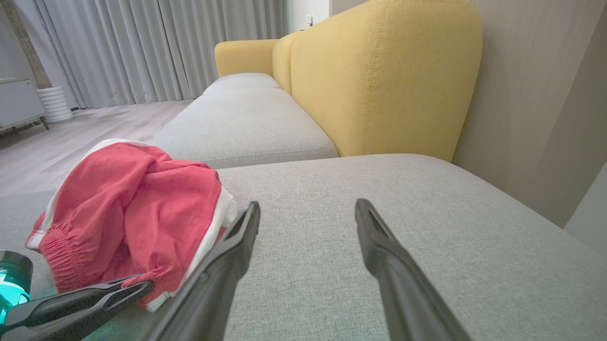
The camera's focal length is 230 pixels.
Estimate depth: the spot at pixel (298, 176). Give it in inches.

15.3

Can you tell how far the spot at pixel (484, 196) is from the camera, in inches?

13.4

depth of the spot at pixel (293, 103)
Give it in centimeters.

108.2

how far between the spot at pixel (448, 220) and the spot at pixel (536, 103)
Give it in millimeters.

415

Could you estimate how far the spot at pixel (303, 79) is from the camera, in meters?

1.123

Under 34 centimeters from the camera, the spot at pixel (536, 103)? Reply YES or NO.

NO

